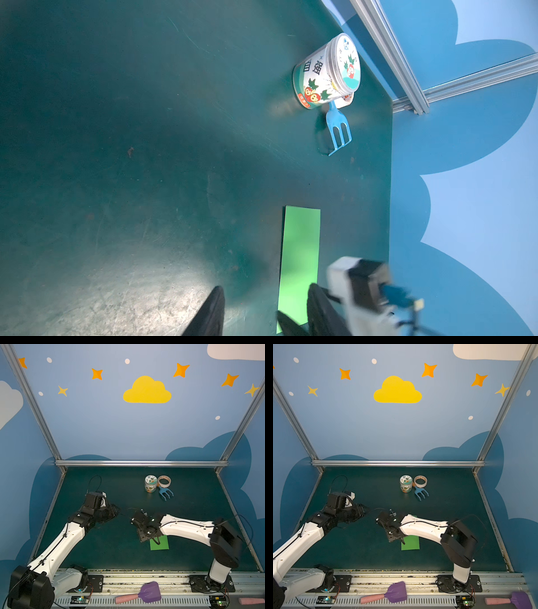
Lateral shift needed to align the end effector with the paper located at (300, 247)?
Answer: Right: 2.6 inches
Please tell me the depth of the paper located at (300, 247) as seen from the camera.
Answer: 13.6 inches
